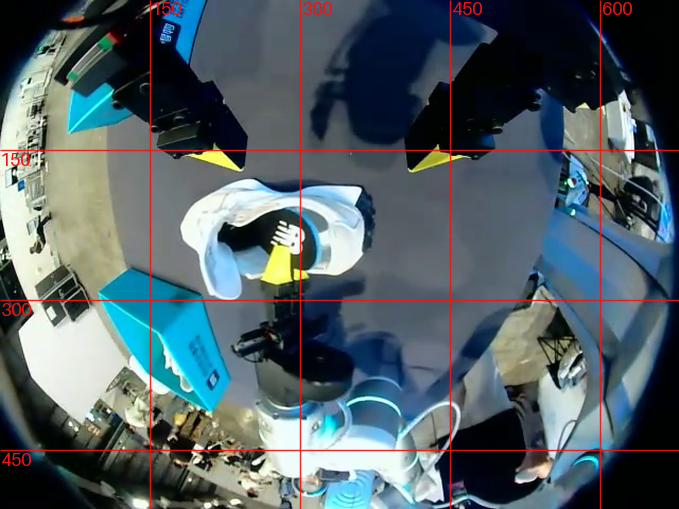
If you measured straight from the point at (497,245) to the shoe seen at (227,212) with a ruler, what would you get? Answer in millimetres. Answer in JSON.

{"result_mm": 382}

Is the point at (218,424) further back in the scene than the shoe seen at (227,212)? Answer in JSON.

{"result": true}

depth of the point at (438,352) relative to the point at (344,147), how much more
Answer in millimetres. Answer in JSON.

{"result_mm": 116}

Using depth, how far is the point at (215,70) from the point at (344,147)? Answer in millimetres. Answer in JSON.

{"result_mm": 248}

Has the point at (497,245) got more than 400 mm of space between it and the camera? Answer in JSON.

{"result": false}

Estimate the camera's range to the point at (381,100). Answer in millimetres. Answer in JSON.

{"result_mm": 229}

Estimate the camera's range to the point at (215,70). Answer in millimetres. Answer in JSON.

{"result_mm": 235}

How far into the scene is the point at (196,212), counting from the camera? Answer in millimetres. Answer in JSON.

{"result_mm": 280}

